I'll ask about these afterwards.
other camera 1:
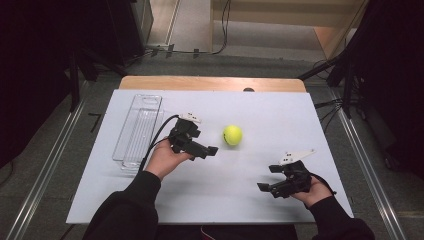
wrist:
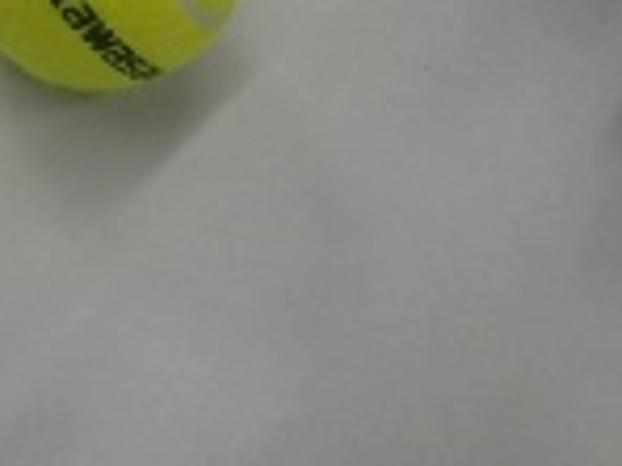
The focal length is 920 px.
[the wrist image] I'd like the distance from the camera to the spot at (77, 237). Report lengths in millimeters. Approx. 194 millimeters
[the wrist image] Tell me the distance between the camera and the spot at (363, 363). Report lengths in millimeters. Approx. 212 millimeters
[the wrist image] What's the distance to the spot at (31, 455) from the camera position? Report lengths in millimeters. Approx. 172 millimeters
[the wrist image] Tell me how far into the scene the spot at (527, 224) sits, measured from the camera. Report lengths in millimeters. Approx. 249 millimeters
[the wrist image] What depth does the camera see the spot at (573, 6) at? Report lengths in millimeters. Approx. 293 millimeters
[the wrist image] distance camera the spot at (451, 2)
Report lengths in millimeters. Approx. 273 millimeters
